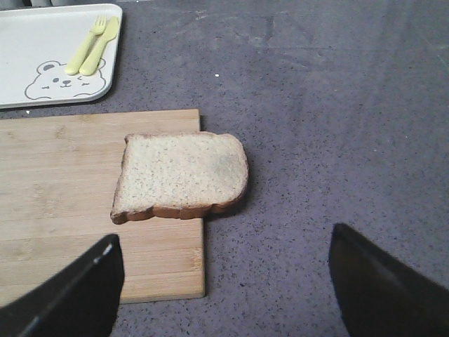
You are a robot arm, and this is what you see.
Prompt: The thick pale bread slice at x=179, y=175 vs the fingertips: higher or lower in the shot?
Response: higher

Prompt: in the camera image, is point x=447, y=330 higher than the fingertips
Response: no

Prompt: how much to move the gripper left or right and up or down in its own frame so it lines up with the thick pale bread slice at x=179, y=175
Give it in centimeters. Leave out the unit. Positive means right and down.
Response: -5.0, 7.3

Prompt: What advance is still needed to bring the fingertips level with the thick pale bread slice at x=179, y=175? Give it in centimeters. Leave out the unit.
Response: 23.9

